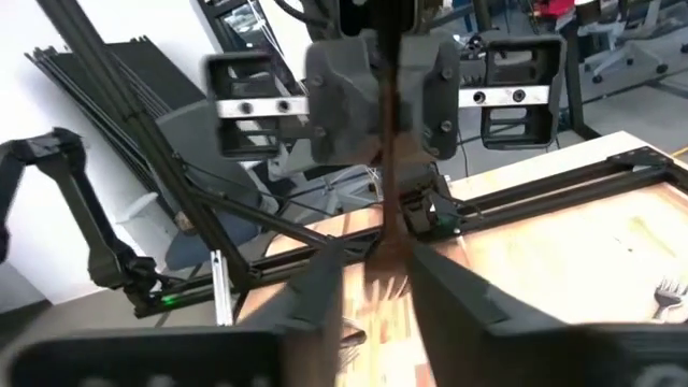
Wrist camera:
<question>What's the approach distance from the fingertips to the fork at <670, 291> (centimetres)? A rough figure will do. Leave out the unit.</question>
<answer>22</answer>
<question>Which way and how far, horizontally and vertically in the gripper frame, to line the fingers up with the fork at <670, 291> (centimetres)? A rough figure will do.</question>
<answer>right by 33, down by 18</answer>
